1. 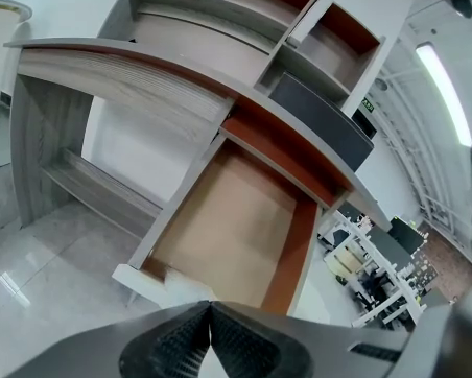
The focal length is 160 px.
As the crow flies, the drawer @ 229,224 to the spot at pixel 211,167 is 96 millimeters.
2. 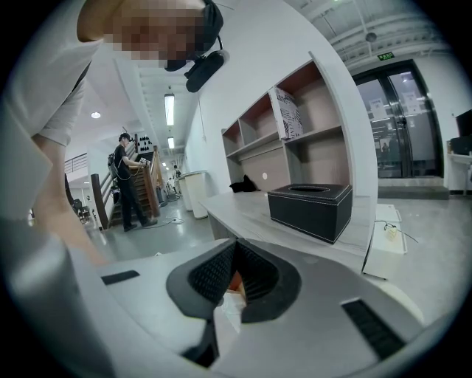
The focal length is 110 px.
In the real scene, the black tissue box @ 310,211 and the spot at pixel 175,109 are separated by 3793 millimeters, point to point.
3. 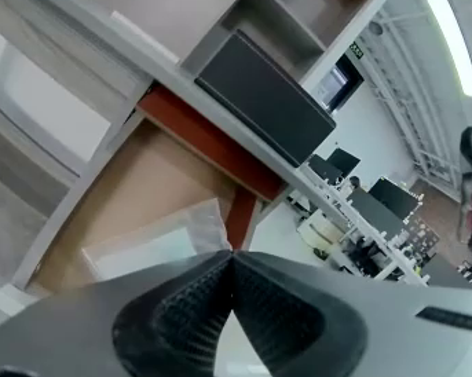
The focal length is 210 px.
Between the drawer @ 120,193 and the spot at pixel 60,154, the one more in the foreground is the drawer @ 120,193.
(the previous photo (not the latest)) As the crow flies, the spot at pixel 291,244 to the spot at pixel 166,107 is 3063 millimeters.
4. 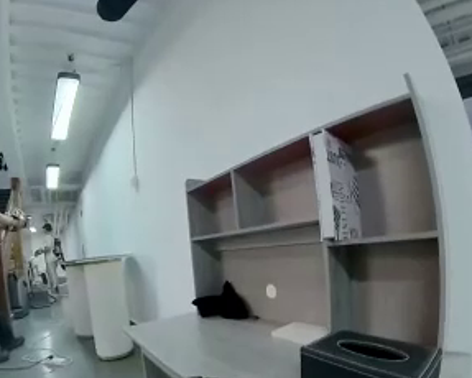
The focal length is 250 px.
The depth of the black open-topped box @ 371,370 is 267 millimeters.
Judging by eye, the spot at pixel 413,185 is 577 millimeters from the camera.
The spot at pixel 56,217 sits 4067 millimeters from the camera.
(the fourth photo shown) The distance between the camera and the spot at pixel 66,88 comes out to 2081 millimeters.
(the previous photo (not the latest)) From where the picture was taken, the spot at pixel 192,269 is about 92 millimeters away.
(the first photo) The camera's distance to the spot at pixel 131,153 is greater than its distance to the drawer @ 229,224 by 406 millimeters.
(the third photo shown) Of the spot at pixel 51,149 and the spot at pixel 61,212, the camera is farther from the spot at pixel 51,149.
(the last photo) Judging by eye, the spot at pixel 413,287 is 530 millimeters from the camera.
